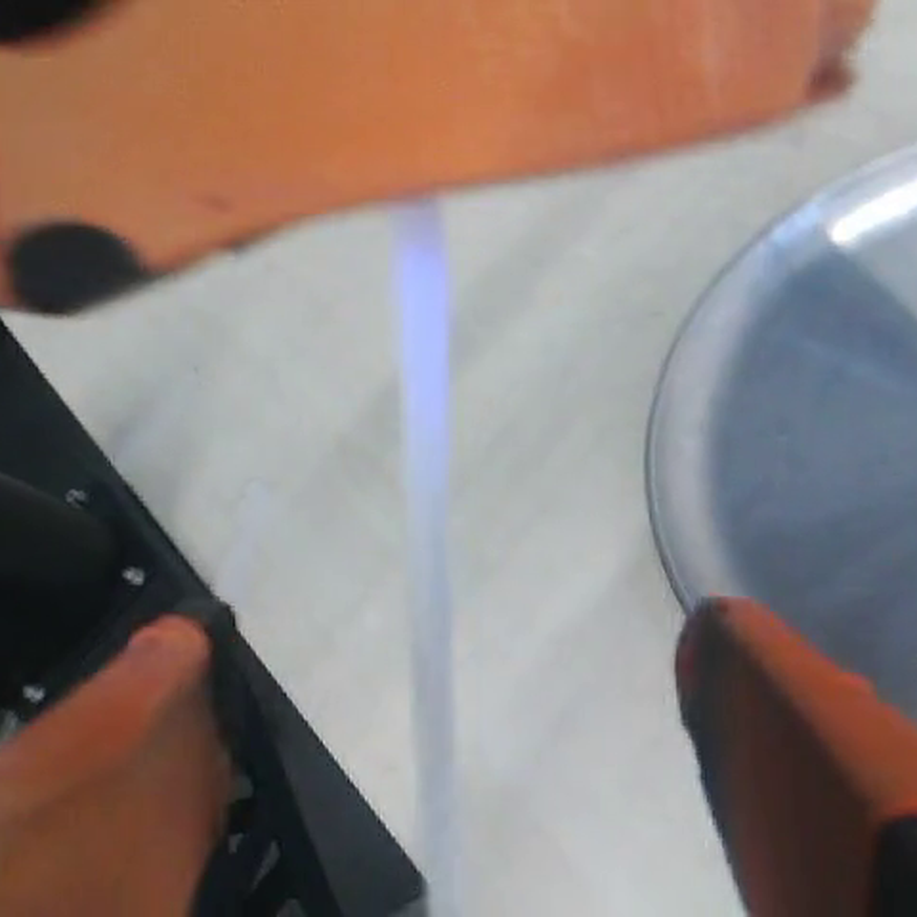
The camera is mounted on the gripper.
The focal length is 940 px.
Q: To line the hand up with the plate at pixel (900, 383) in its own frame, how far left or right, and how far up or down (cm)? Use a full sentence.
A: The in-plane displacement from the gripper axis to the plate at pixel (900, 383) amounts to 15.9 cm right and 3.7 cm down.
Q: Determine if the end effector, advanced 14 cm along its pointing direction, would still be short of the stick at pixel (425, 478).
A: Yep.
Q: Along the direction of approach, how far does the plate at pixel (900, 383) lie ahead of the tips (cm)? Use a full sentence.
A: In the pointing direction, the distance still to close between the jaws and the plate at pixel (900, 383) is 22.7 cm.
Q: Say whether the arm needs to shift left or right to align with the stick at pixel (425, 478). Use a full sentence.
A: To bring the tool in line with the stick at pixel (425, 478), nudge it left.
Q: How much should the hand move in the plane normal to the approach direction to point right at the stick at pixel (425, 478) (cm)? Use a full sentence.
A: The sideways and vertical offset from the gripper's axis to the stick at pixel (425, 478) is 2.0 cm left and 10.3 cm down.
